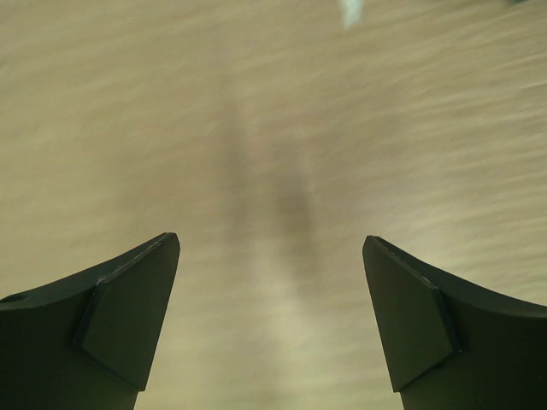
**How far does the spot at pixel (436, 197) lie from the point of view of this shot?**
The camera sees the spot at pixel (436, 197) at a depth of 0.257 m.

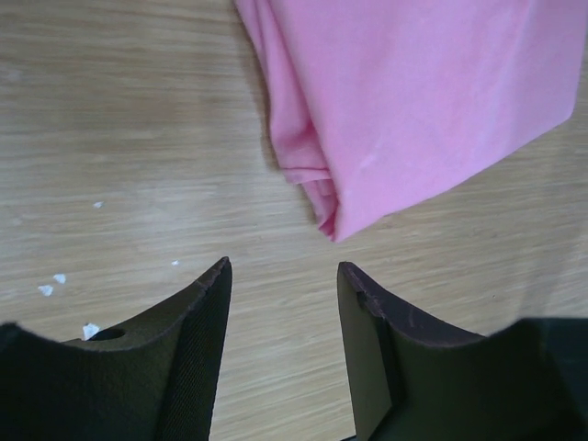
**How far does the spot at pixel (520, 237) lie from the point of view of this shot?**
The camera sees the spot at pixel (520, 237) at a depth of 0.385 m.

